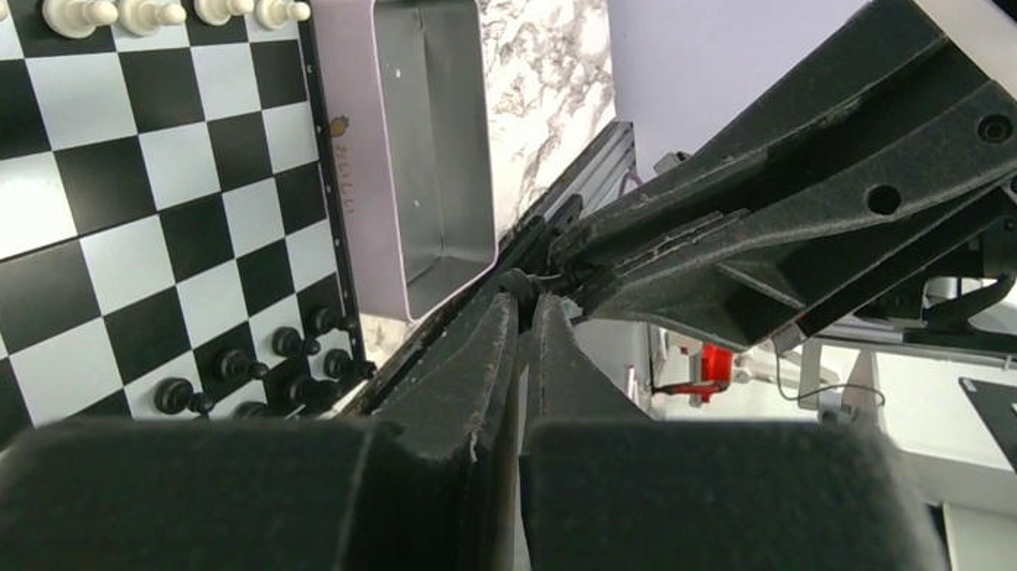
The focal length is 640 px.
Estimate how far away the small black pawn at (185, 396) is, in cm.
26.6
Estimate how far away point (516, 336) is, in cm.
11.5
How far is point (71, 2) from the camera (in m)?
0.22
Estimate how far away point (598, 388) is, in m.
0.09
